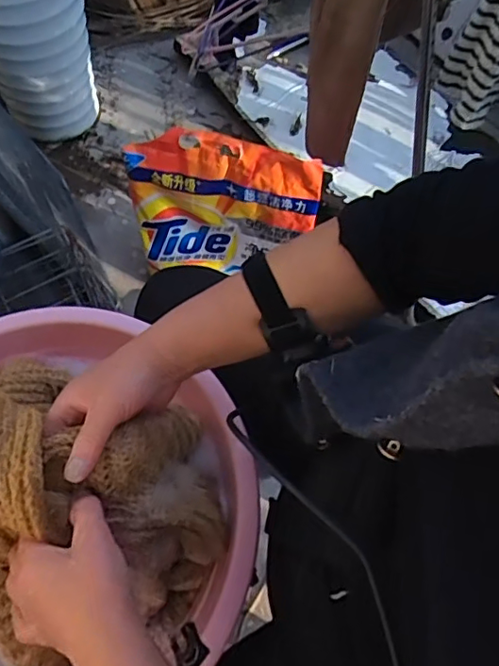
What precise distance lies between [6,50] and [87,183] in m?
0.331

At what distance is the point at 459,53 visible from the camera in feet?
2.260

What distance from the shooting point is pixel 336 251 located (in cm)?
38.3

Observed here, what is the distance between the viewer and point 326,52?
83.4 cm

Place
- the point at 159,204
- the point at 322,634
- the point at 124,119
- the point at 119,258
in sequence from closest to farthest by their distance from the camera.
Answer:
the point at 322,634
the point at 159,204
the point at 119,258
the point at 124,119

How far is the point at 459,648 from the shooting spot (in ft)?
0.829

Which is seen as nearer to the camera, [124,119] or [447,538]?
[447,538]

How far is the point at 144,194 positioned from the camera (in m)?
0.940

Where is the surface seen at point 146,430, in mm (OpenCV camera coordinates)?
(-81, 74, 441)

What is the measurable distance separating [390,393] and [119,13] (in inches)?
56.73

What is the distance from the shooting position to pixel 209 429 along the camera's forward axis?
0.541 metres

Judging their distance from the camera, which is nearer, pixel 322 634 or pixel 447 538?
pixel 447 538

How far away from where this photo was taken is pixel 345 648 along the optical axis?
0.362 metres

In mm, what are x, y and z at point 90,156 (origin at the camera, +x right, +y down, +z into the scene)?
(-389, -432, 1296)

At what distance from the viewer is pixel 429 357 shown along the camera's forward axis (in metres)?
0.312

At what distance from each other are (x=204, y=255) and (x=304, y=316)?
66.4 centimetres

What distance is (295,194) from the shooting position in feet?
2.810

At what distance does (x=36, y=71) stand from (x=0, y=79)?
0.104m

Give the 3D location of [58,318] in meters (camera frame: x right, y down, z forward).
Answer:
(-0.185, -0.016, 0.532)

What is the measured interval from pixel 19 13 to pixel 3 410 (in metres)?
0.891

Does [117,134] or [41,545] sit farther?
[117,134]

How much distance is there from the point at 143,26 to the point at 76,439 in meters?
1.379

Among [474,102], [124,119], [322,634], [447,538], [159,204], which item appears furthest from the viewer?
[124,119]
